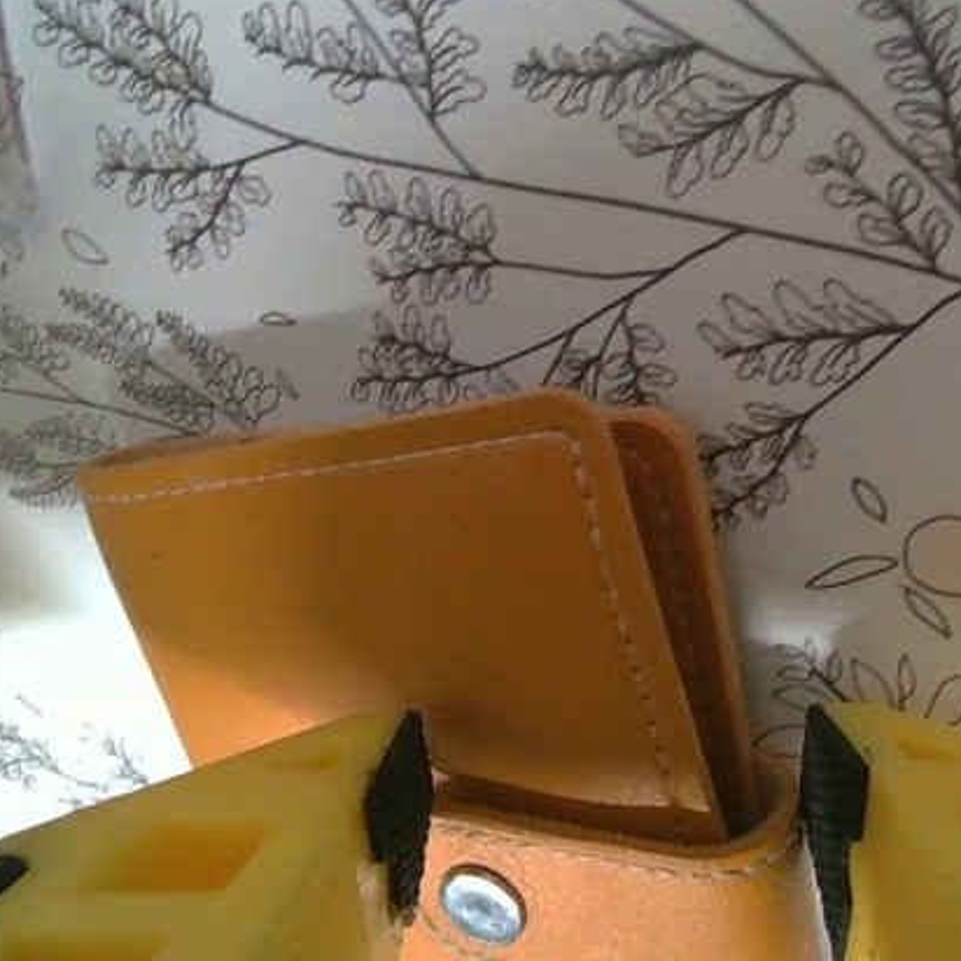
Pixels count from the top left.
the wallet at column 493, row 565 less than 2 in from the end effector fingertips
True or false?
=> true
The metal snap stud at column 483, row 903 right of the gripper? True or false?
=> false
